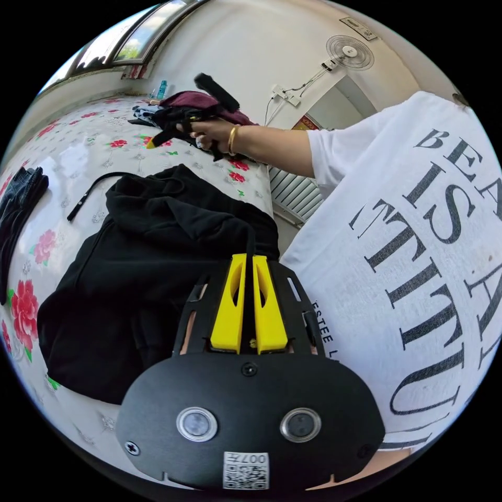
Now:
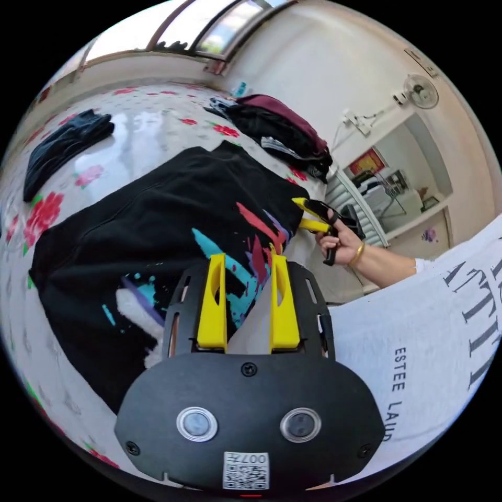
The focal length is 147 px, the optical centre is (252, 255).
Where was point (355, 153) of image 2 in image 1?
[288, 126]
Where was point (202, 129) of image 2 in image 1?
[133, 149]
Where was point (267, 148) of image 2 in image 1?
[203, 147]
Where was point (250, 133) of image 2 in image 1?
[181, 136]
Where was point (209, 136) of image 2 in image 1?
[143, 153]
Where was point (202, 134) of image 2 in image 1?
[135, 154]
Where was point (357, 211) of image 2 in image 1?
[301, 179]
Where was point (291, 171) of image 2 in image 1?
[231, 164]
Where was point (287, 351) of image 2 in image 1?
on the gripper
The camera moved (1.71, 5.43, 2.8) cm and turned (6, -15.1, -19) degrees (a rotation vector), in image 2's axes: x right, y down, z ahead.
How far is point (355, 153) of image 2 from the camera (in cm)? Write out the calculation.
In image 1: (288, 126)
Lens distortion: too large to triangulate
Depth ~ 118.4 cm
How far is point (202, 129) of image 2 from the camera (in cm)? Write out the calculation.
In image 1: (133, 149)
Lens distortion: too large to triangulate
Depth ~ 45.9 cm
